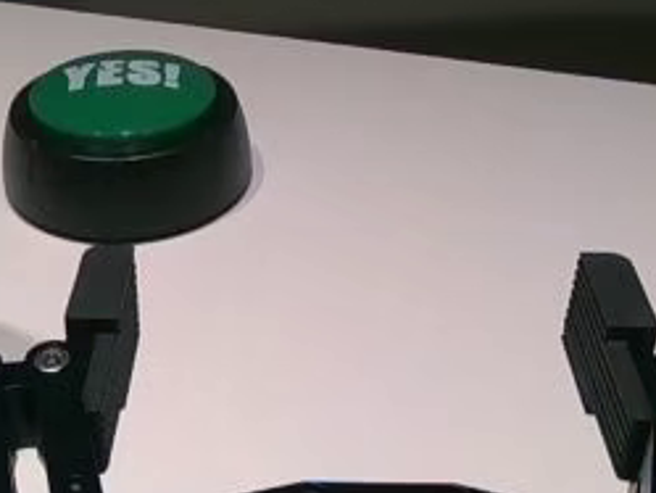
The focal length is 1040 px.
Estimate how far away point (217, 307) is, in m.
0.32
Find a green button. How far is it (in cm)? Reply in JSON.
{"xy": [111, 98], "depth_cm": 34.9}
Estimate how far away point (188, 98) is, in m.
0.35
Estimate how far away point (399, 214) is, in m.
0.36
